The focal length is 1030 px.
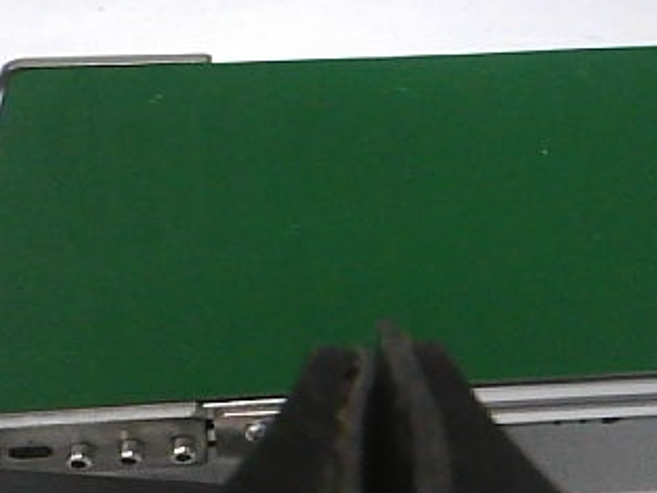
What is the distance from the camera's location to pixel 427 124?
373mm

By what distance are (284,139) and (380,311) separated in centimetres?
8.3

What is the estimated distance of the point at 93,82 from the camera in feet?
1.26

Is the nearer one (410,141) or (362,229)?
(362,229)

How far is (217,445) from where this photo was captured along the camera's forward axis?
0.30 metres

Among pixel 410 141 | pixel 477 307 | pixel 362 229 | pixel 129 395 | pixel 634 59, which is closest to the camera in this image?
pixel 129 395

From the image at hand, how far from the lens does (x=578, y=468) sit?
36.0 centimetres

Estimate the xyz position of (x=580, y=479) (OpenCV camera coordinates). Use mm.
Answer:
(87, 80, 358)

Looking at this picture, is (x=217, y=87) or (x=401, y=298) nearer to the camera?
(x=401, y=298)

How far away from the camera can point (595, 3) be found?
1.749ft

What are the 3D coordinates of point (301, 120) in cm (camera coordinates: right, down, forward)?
(-1.0, -4.6, 37.4)

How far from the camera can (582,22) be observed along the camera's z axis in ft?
1.72

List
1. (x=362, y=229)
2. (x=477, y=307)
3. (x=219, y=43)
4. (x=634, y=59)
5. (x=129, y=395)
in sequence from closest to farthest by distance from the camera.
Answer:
(x=129, y=395)
(x=477, y=307)
(x=362, y=229)
(x=634, y=59)
(x=219, y=43)

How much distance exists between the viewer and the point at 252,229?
341 mm

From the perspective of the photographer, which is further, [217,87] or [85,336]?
[217,87]

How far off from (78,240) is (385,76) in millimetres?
130

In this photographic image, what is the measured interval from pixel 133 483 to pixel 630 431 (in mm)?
176

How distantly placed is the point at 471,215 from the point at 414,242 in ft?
0.07

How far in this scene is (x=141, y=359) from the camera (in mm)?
307

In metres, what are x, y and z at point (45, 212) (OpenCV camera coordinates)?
(-0.093, -0.011, 0.345)

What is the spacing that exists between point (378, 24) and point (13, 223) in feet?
0.80

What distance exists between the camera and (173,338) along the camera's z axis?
312mm

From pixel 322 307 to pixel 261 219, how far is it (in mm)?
42
